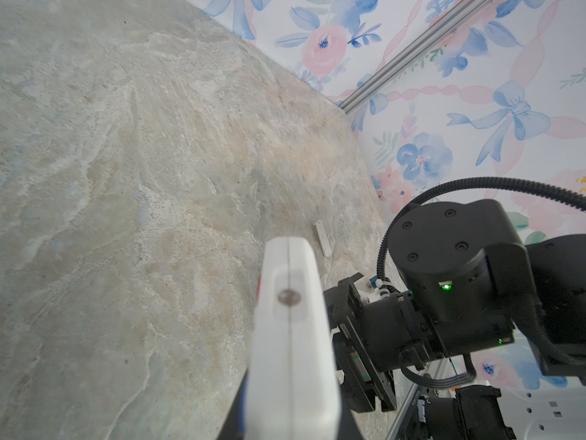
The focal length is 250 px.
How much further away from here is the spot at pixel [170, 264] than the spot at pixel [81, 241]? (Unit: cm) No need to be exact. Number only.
4
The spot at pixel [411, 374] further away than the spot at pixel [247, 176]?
No.
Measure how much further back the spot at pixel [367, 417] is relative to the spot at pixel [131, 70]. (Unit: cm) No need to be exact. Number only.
7
